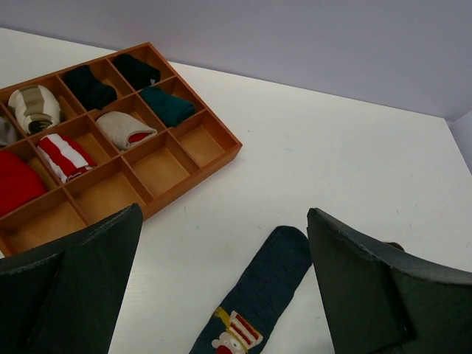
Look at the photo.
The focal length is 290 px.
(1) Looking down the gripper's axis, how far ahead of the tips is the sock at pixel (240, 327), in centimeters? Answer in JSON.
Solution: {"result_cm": 1.1}
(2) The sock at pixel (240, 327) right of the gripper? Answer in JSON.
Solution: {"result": true}
